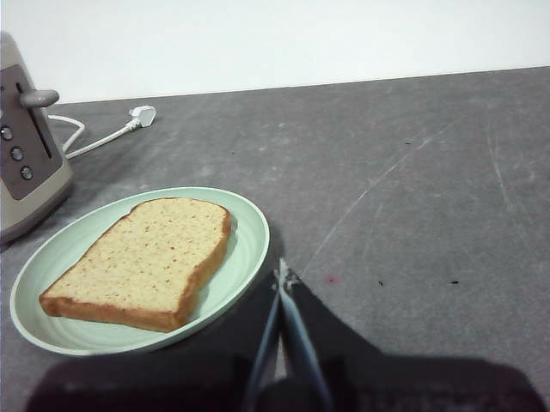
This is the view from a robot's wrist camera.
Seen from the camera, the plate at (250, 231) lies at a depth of 348 millimeters.
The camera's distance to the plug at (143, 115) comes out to 628 millimeters.
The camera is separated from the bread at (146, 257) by 312 millimeters.
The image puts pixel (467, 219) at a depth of 341 millimeters.
